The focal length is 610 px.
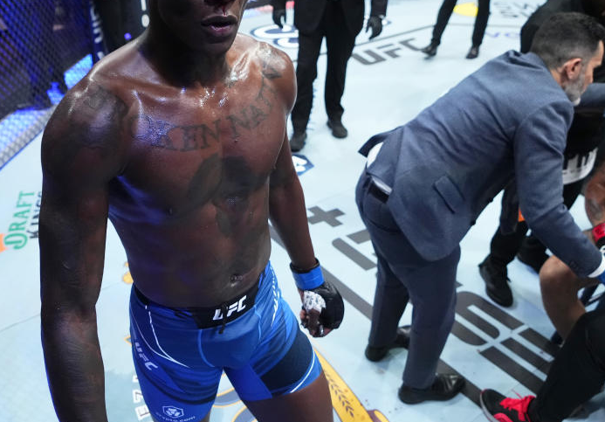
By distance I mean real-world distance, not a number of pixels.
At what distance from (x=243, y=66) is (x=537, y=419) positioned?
1723 mm

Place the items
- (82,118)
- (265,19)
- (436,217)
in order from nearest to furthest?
(82,118)
(436,217)
(265,19)

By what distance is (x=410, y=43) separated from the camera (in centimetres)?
656

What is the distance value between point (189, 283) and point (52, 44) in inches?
176

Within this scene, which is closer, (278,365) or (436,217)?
(278,365)

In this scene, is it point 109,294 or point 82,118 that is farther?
point 109,294

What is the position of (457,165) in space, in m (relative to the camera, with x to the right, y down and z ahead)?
(0.52, -0.15, 2.01)

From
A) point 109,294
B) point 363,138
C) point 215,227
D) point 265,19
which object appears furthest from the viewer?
point 265,19

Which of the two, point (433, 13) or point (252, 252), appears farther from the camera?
point (433, 13)

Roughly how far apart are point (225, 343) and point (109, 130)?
612mm

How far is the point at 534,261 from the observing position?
3.24m

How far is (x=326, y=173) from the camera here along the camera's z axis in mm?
4156

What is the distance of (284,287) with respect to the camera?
3134 mm

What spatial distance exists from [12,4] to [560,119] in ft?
13.8

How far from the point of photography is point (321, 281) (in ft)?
6.02

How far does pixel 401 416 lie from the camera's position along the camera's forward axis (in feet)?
8.05

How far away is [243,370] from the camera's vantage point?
5.11ft

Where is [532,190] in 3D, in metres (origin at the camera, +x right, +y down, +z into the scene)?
(0.74, -0.07, 1.91)

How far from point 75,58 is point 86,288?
4896mm

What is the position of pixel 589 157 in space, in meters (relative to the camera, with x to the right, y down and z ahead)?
(1.34, -0.25, 2.77)

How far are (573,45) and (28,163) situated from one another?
149 inches

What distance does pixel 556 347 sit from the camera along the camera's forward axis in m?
2.79

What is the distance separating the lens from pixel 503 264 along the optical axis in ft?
9.98
